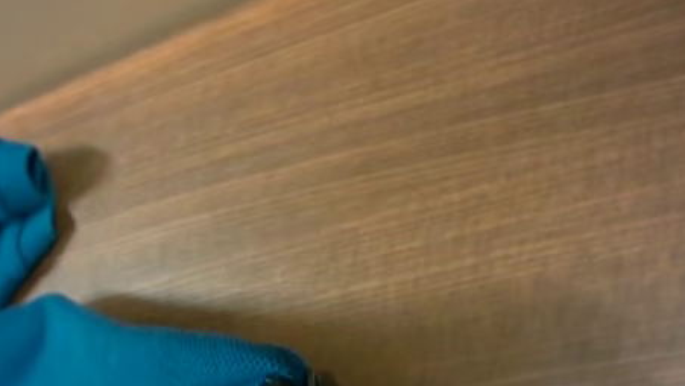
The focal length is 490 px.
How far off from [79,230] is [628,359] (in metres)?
0.25

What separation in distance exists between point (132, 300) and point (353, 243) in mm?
108

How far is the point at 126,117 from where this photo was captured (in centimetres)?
26.6

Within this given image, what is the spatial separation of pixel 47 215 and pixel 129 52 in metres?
0.10

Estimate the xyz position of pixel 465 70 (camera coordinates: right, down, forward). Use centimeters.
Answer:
(5.3, -5.3, 21.8)

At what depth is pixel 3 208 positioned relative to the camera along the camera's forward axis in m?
0.24

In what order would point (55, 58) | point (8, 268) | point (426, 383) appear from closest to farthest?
point (426, 383), point (8, 268), point (55, 58)

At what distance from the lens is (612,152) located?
18.8 centimetres

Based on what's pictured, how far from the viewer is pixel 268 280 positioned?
208 mm

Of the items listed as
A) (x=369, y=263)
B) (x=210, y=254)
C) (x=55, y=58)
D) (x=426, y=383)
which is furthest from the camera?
(x=55, y=58)

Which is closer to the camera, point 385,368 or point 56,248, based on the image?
point 385,368

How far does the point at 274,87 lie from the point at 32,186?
13.4 cm

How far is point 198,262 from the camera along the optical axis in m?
0.22

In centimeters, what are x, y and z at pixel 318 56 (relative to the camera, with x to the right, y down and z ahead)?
(-1.2, -6.6, 24.3)

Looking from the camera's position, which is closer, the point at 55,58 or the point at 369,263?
the point at 369,263

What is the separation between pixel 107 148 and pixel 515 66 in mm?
209

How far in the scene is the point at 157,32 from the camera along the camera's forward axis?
0.28 meters

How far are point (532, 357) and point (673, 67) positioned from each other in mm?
121

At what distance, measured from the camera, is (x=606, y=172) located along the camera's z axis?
0.611 feet

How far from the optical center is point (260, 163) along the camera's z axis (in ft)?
0.76

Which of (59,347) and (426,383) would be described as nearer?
(426,383)

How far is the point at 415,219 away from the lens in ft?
0.66

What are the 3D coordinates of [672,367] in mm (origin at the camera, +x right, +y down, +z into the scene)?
(104, 55, 159)
